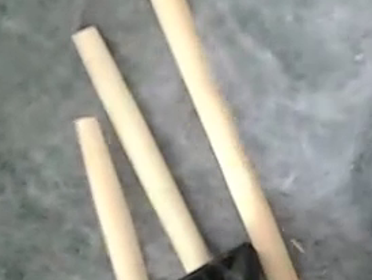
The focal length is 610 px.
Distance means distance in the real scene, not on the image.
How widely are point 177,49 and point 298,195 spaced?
0.114 feet

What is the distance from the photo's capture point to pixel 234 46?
110 mm

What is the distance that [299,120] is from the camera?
0.363ft

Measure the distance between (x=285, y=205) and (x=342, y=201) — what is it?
11 mm

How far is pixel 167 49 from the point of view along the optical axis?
0.112 m

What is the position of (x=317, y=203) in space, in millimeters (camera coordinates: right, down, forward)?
(25, 12, 114)

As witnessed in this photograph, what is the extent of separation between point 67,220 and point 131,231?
0.012 meters

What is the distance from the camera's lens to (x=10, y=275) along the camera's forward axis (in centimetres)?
12.7

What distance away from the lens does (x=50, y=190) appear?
0.122m

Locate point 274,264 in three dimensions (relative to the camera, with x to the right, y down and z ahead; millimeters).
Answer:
(17, 24, 117)

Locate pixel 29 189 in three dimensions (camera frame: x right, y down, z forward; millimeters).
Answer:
(-29, 9, 122)

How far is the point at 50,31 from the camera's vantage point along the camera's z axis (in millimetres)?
115

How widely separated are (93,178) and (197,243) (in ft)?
0.075

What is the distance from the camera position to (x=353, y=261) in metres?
0.115

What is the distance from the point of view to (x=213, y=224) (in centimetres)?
11.8

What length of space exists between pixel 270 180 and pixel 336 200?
0.51 inches

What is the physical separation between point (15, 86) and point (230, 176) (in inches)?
1.64

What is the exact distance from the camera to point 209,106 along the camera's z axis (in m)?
0.112
